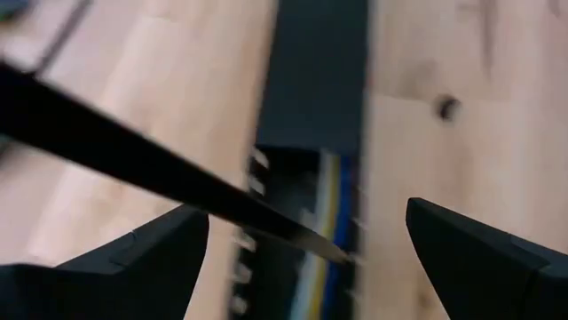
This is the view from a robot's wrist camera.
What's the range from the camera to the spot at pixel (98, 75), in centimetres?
The camera is 20.5 cm from the spot at pixel (98, 75).
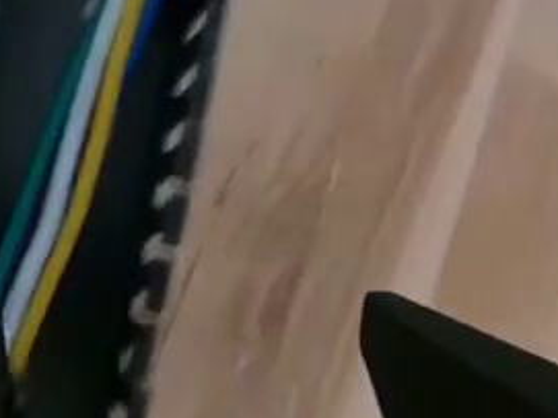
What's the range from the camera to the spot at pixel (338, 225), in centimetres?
The camera is 21.2 cm from the spot at pixel (338, 225).
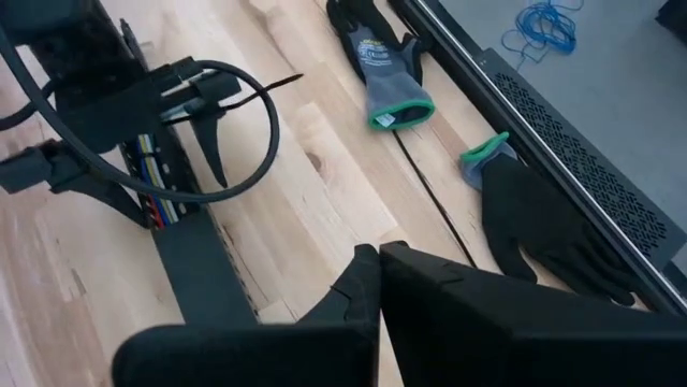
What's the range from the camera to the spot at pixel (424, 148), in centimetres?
The camera is 41.5 cm from the spot at pixel (424, 148).
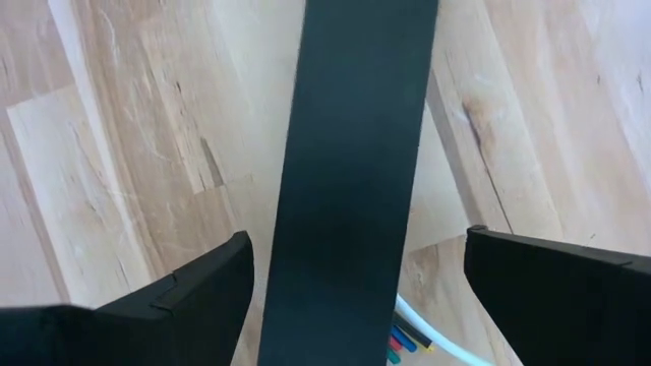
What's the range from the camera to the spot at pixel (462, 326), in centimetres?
The camera is 17.2 cm from the spot at pixel (462, 326).
